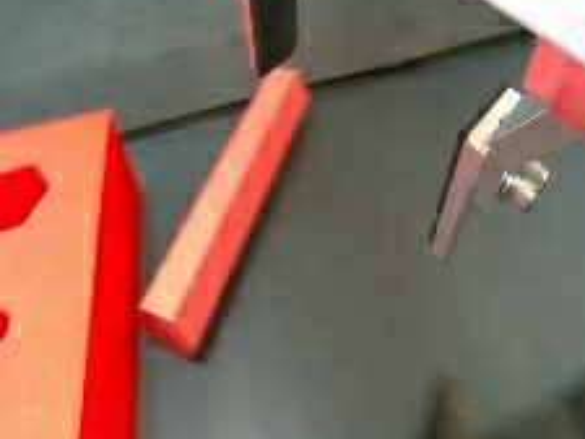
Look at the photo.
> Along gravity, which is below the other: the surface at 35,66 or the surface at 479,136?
the surface at 35,66
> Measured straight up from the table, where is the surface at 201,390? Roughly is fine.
around 0cm
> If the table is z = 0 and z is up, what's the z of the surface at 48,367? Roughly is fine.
around 5cm
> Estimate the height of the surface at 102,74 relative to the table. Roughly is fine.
around 3cm
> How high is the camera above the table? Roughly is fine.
around 19cm
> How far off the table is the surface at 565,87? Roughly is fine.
around 13cm
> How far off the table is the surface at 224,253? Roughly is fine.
around 2cm
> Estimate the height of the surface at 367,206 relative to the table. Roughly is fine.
around 0cm
